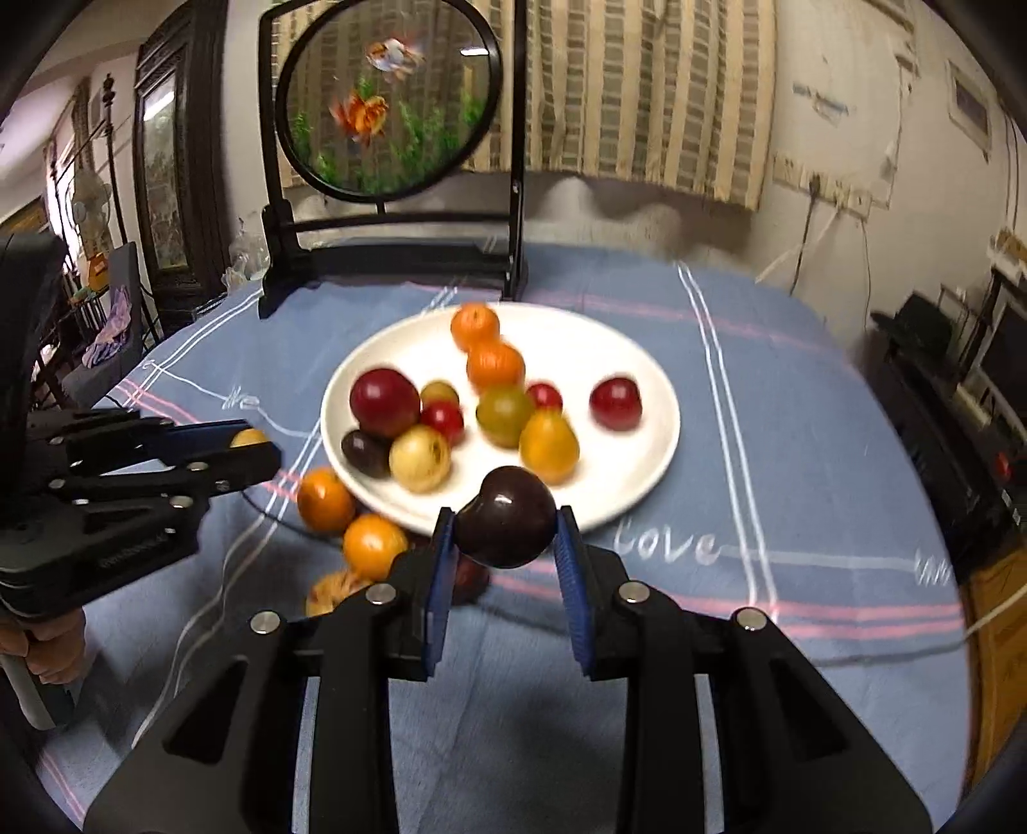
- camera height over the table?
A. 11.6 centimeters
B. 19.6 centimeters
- B.
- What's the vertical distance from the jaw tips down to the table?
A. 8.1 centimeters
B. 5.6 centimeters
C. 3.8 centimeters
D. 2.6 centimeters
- A.
